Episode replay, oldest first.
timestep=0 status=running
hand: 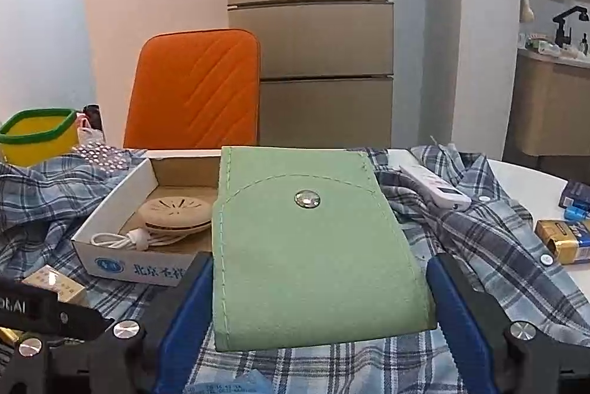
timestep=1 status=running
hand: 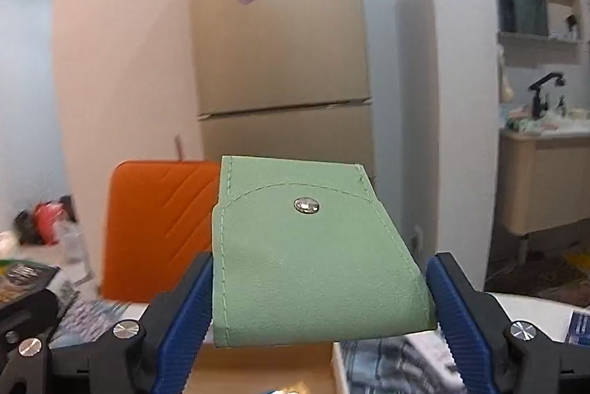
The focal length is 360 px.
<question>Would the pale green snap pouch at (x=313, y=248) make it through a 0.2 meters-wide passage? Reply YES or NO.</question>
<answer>YES</answer>
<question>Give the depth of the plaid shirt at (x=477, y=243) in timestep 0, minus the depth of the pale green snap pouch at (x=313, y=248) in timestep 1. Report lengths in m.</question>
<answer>0.165 meters</answer>
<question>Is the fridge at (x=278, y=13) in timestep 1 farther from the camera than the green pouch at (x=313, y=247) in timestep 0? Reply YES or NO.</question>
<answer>YES</answer>
